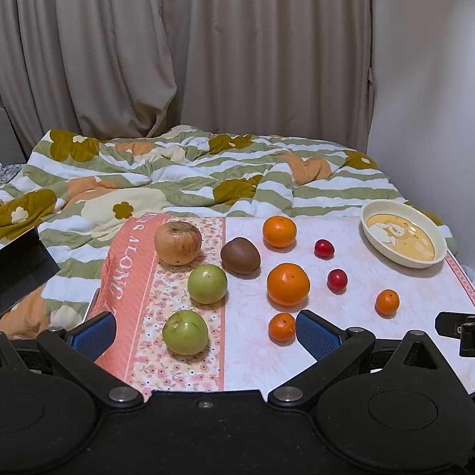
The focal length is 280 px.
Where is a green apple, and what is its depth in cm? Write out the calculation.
Location: (184, 329)
Opposite edges: (162, 332), (208, 332)
Apparent size = 208 - 162 = 46 px
Physical size: about 5.2 cm
Distance from the camera = focal length * physical size / apparent size = 280 * 5.2 / 46 = 31.7 cm
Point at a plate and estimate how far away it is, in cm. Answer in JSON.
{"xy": [393, 238], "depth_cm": 46.1}
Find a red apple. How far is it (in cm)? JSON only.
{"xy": [324, 248], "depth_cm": 43.0}
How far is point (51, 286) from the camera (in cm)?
67.5
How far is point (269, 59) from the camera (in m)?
1.20
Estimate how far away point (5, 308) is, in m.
0.63
